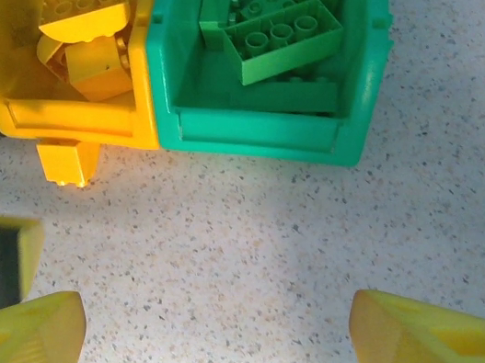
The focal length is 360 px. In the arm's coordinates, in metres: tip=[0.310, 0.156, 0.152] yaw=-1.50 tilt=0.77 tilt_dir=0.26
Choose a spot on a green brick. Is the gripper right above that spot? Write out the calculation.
Green brick: pixel (271, 0)
Where the gripper would land: (258, 296)
Offset right in the picture ≈ 0.021 m
Offset up in the picture ≈ 0.194 m
Picture right, in the arm's axes = (cos(yaw), sin(yaw)) = (cos(-1.50), sin(-1.50)) = (0.071, -0.997)
Picture up, in the arm's axes = (-sin(yaw), cos(yaw)) = (0.997, 0.071)
Move = offset right × picture right + offset up × picture up = 0.021 × (0.071, -0.997) + 0.194 × (0.997, 0.071) = (0.195, -0.007) m
New position = tip + move = (0.310, 0.156) + (0.195, -0.007) = (0.505, 0.149) m
Distance to move = √(0.195² + (-0.007)²) = 0.195 m
Lined up (within 0.02 m)? 0.195 ≥ 0.02, so no
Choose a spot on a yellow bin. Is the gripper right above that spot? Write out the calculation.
Yellow bin: pixel (32, 104)
Where the gripper would land: (258, 296)
Offset right in the picture ≈ -0.141 m
Offset up in the picture ≈ 0.123 m
Picture right, in the arm's axes = (cos(yaw), sin(yaw)) = (cos(-1.50), sin(-1.50)) = (0.071, -0.997)
Picture up, in the arm's axes = (-sin(yaw), cos(yaw)) = (0.997, 0.071)
Move = offset right × picture right + offset up × picture up = -0.141 × (0.071, -0.997) + 0.123 × (0.997, 0.071) = (0.113, 0.149) m
New position = tip + move = (0.310, 0.156) + (0.113, 0.149) = (0.423, 0.305) m
Distance to move = √(0.113² + 0.149²) = 0.187 m
Lined up (within 0.02 m)? 0.187 ≥ 0.02, so no
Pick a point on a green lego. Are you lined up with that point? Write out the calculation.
Green lego: pixel (271, 44)
Where the gripper would land: (258, 296)
Offset right in the picture ≈ 0.018 m
Offset up in the picture ≈ 0.143 m
Picture right, in the arm's axes = (cos(yaw), sin(yaw)) = (cos(-1.50), sin(-1.50)) = (0.071, -0.997)
Picture up, in the arm's axes = (-sin(yaw), cos(yaw)) = (0.997, 0.071)
Move = offset right × picture right + offset up × picture up = 0.018 × (0.071, -0.997) + 0.143 × (0.997, 0.071) = (0.144, -0.008) m
New position = tip + move = (0.310, 0.156) + (0.144, -0.008) = (0.454, 0.148) m
Distance to move = √(0.144² + (-0.008)²) = 0.144 m
Lined up (within 0.02 m)? 0.144 ≥ 0.02, so no
